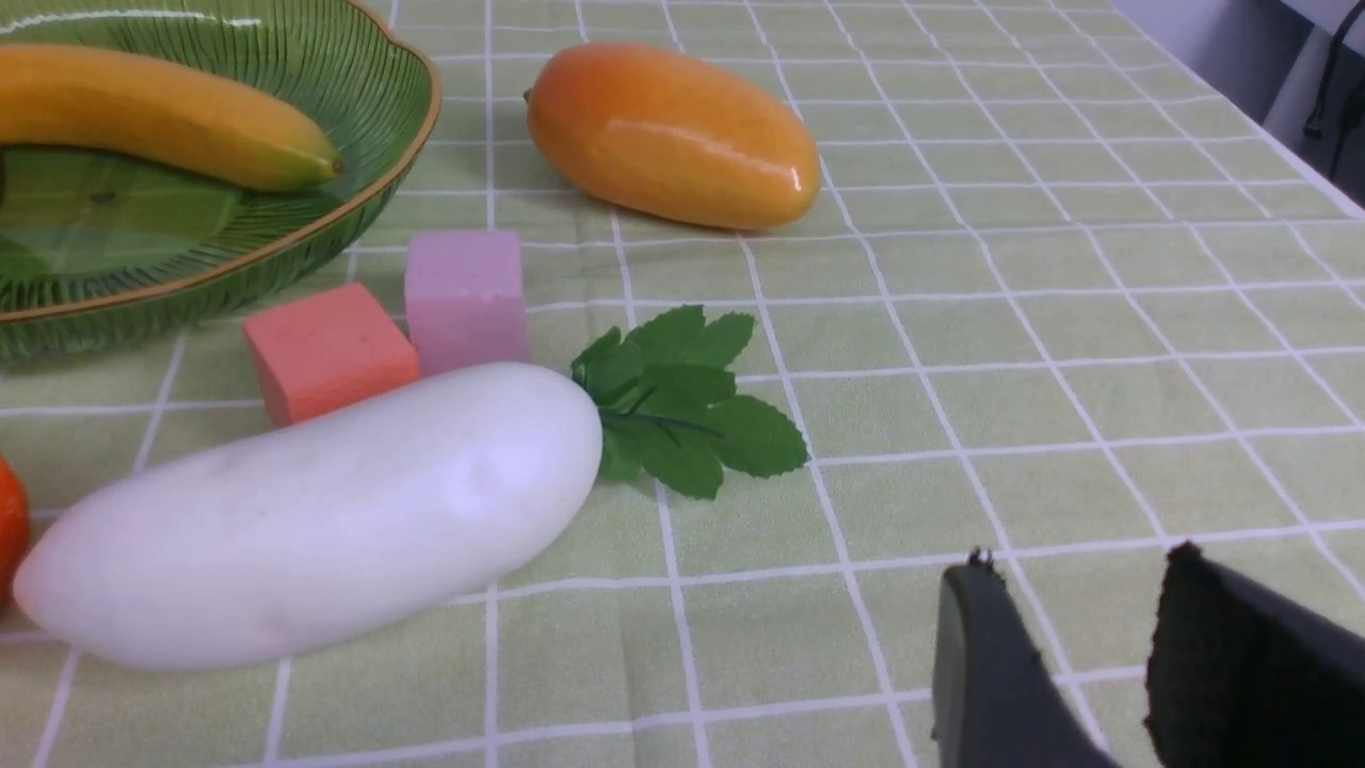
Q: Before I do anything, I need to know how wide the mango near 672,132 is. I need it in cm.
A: around 6.1 centimetres
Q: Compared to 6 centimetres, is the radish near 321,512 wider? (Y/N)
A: N
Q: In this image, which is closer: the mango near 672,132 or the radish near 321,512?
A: the radish
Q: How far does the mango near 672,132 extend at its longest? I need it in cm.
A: around 11.8 centimetres
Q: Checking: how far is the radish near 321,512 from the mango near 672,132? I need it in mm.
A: around 206 millimetres
